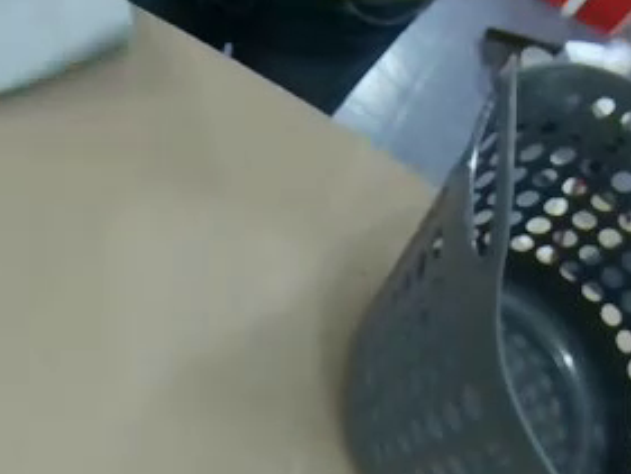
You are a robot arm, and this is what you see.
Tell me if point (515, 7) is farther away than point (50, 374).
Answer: yes
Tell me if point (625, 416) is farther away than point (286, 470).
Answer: yes
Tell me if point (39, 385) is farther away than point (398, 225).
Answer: no
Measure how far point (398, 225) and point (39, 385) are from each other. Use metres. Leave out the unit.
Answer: 0.257
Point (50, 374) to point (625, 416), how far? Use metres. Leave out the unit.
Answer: 0.372
